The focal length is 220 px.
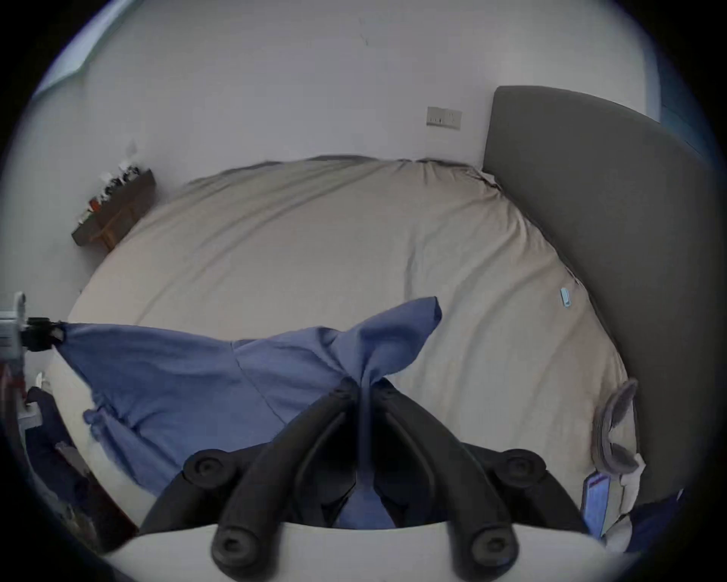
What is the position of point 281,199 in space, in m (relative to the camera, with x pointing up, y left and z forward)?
(0.358, 0.318, 0.747)

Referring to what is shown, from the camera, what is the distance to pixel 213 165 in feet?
3.345

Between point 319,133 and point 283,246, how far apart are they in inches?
32.64

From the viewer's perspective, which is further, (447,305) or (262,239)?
(262,239)

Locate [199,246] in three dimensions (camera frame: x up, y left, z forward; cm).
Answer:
(14.8, 54.0, 56.7)

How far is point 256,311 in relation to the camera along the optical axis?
38.7 cm

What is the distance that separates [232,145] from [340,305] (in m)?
1.295

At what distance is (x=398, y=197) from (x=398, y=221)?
0.179 m

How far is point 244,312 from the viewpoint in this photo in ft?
1.263

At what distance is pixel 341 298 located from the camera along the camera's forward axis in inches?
15.82

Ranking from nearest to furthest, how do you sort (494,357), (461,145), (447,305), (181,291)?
1. (494,357)
2. (447,305)
3. (181,291)
4. (461,145)

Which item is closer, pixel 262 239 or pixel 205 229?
pixel 262 239

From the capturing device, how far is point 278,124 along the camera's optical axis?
88.0 centimetres

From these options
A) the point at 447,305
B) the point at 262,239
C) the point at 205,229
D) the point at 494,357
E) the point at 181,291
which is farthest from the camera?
the point at 205,229

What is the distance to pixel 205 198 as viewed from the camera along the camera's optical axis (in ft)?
2.963

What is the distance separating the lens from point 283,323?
367 millimetres

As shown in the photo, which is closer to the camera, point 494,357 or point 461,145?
point 494,357

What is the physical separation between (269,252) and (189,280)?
0.244 metres

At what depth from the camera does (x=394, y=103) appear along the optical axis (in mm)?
793

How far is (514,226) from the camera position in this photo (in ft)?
1.900

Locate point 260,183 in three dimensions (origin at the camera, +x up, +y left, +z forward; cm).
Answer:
(54.2, 51.7, 92.1)

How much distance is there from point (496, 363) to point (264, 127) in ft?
4.611
